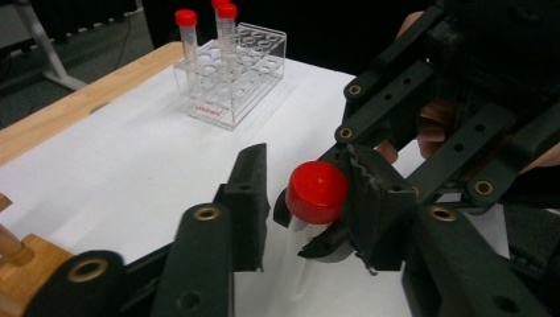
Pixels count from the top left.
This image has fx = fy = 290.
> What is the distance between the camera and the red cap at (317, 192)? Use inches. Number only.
3.8
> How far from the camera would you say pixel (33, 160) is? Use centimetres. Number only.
31.6
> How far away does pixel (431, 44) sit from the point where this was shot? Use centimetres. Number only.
12.4
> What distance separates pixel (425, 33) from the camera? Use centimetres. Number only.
12.8
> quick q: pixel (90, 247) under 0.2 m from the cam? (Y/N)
N
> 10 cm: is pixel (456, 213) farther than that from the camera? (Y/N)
N
